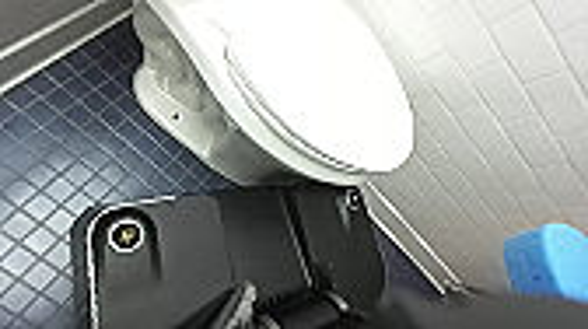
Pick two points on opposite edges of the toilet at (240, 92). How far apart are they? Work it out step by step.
Real size ≈ 68.7 cm
Edge pixels: (138, 92), (404, 92)
Size in the image = 404 - 138 = 266 px
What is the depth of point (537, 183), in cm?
81.5
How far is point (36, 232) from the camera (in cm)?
68.2
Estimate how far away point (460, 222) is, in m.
1.061
